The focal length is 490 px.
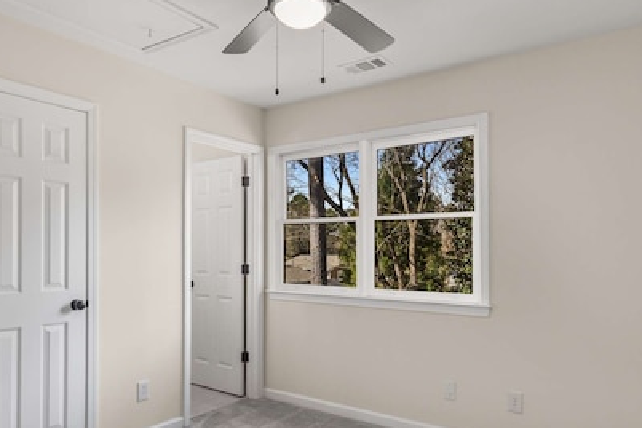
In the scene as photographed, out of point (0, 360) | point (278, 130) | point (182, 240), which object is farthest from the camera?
point (278, 130)

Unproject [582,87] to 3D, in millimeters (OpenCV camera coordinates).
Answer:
(1541, -745, 3052)

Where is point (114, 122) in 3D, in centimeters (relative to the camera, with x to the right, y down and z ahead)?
(-137, -60, 321)

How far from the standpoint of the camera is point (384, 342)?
3687 millimetres

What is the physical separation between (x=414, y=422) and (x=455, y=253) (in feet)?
4.14

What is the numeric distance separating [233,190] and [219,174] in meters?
0.24

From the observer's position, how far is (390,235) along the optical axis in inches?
151

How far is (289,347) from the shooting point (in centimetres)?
418

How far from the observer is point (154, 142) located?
11.4 feet

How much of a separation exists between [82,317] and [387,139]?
2.48m

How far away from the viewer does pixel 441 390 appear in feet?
11.2

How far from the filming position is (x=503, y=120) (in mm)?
3314

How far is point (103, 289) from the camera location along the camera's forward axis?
3081 millimetres

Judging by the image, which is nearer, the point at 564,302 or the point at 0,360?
the point at 0,360

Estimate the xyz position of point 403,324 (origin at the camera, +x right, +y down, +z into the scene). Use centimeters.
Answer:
(60, 82, 362)

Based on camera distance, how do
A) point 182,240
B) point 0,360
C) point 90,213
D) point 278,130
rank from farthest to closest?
1. point 278,130
2. point 182,240
3. point 90,213
4. point 0,360

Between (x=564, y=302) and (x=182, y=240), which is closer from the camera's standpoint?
(x=564, y=302)

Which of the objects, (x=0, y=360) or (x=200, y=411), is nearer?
(x=0, y=360)

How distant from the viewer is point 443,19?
2806mm

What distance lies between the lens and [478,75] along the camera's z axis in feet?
11.2

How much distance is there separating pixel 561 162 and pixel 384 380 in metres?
1.94

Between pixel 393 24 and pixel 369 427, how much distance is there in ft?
9.10

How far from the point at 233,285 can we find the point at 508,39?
9.47 ft
